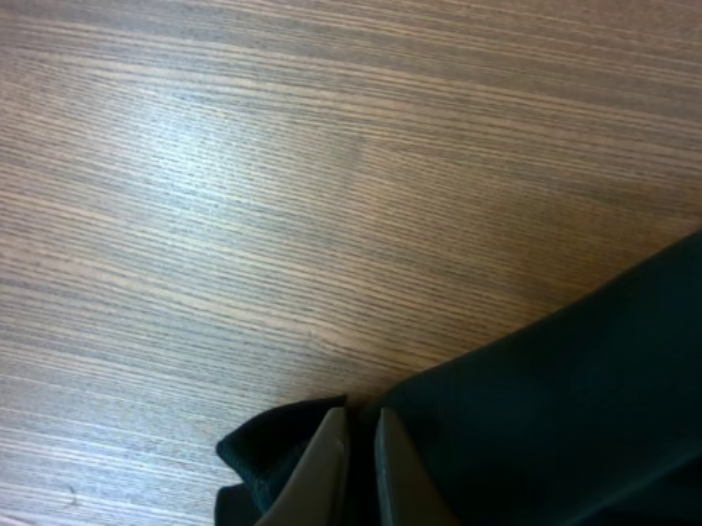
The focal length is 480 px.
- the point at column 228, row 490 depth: 22.9 cm
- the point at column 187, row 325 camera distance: 22.8 cm
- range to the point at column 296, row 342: 22.5 cm
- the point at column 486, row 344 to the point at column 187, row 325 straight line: 14.1 cm
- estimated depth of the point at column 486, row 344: 21.9 cm
